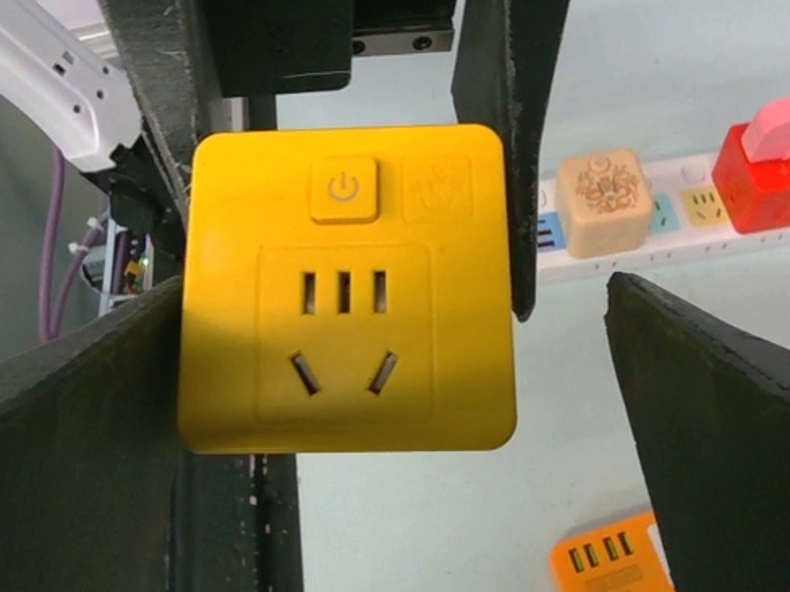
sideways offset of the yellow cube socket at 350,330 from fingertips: Left: 9 mm
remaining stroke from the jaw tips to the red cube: 223 mm
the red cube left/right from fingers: Right: 252 mm
